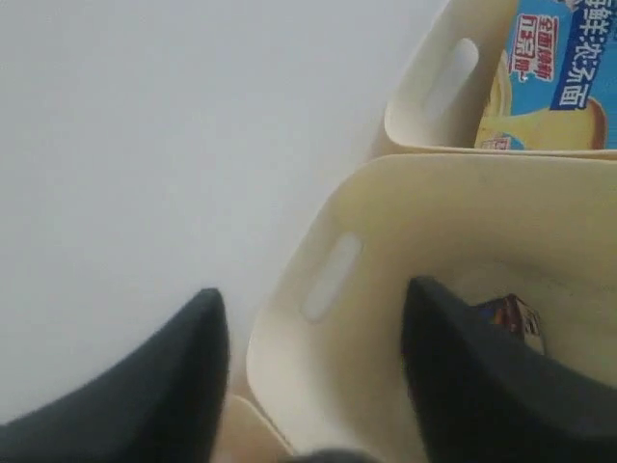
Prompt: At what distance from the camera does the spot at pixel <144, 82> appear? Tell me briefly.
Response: Around 27.3 cm.

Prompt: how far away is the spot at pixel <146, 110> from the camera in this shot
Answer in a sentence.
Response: That's 27.7 cm.

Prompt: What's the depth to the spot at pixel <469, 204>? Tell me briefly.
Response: Roughly 29.7 cm from the viewpoint.

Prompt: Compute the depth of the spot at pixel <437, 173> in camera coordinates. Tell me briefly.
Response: About 29.5 cm from the camera.

